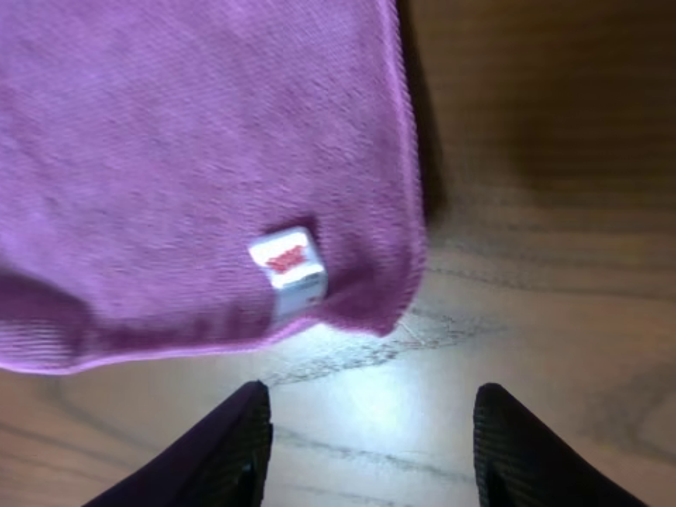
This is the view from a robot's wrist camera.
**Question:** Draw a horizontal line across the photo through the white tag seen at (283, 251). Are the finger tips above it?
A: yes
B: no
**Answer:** B

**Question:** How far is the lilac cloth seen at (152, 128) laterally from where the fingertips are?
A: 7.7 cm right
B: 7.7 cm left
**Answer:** B

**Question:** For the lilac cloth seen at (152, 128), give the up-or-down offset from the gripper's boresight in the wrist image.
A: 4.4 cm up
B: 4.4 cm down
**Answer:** A

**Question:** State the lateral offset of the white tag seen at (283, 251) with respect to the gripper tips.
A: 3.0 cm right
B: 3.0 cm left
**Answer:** B

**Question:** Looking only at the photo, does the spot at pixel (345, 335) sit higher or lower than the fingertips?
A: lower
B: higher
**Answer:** B

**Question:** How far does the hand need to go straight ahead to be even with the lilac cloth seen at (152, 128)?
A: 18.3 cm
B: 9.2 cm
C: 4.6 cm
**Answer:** B

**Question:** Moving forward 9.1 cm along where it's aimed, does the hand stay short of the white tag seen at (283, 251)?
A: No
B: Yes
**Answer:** A

